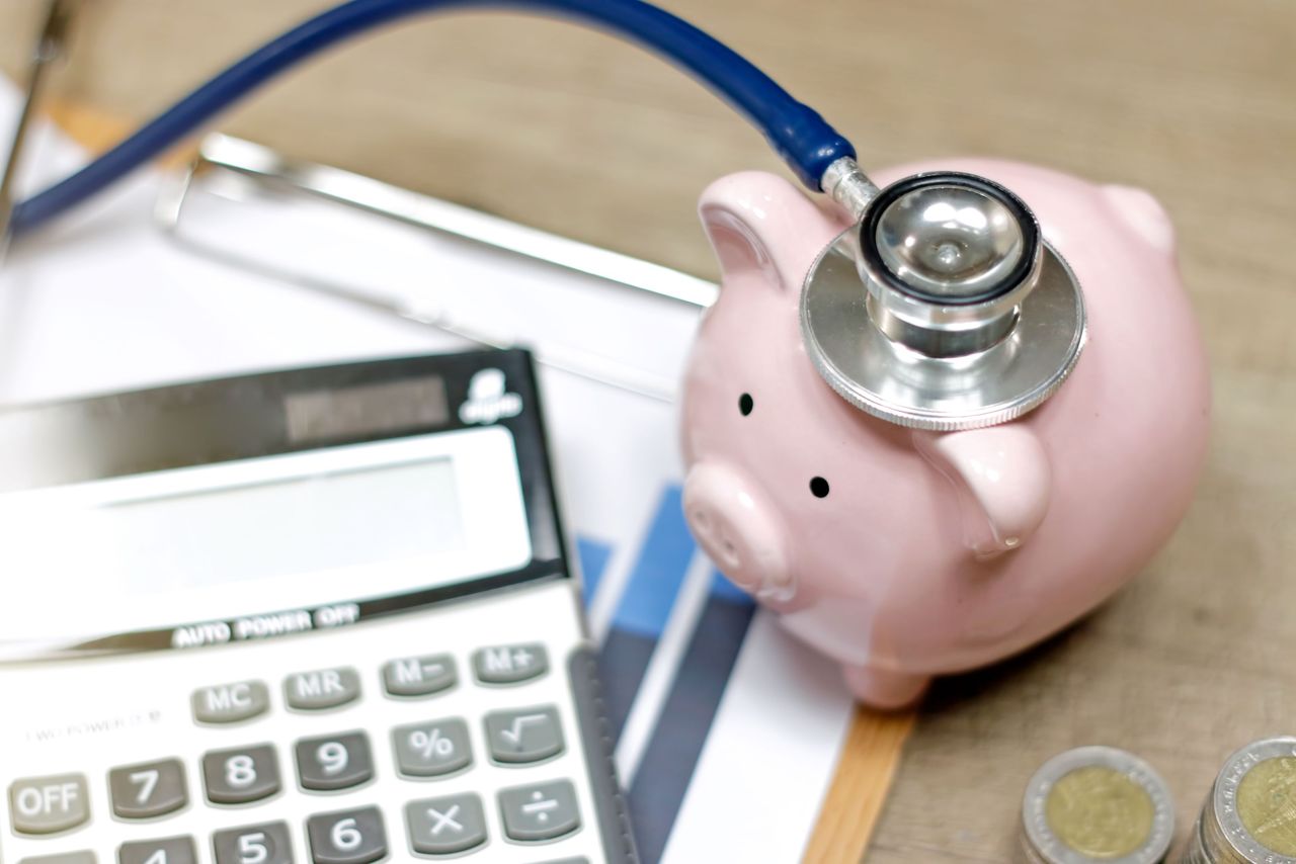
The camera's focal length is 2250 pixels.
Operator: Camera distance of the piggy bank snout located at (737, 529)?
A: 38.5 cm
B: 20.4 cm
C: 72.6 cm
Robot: A
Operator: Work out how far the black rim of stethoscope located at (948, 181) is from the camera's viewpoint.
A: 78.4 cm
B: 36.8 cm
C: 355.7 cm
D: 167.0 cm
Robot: B
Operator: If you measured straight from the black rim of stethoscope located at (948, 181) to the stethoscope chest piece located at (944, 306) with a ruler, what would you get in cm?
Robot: 2.5 cm
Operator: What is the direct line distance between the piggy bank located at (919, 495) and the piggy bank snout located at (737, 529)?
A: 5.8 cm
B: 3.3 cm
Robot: B
